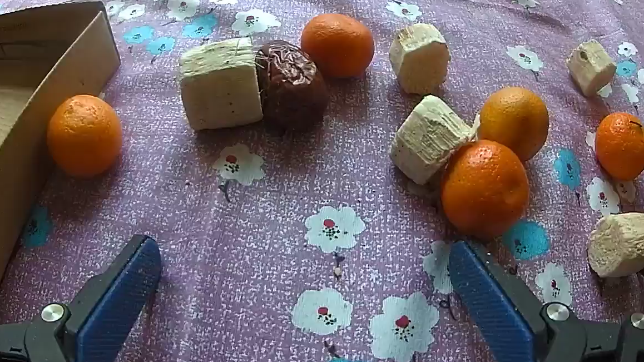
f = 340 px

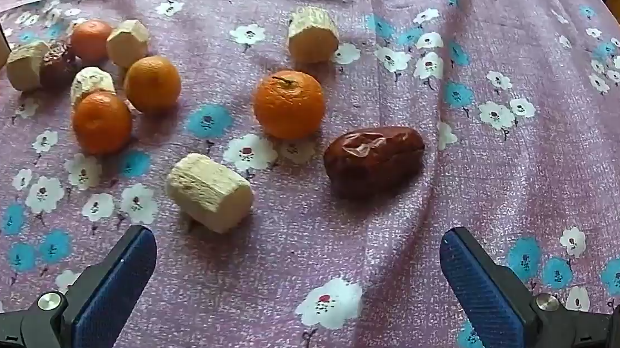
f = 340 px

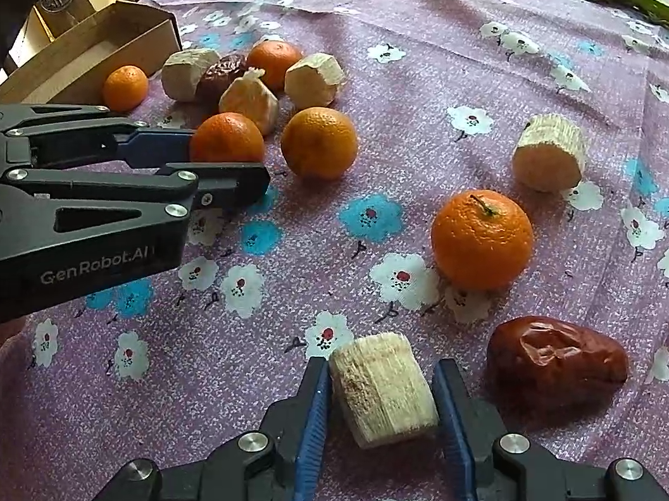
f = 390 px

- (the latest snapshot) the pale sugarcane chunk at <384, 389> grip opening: 24 mm
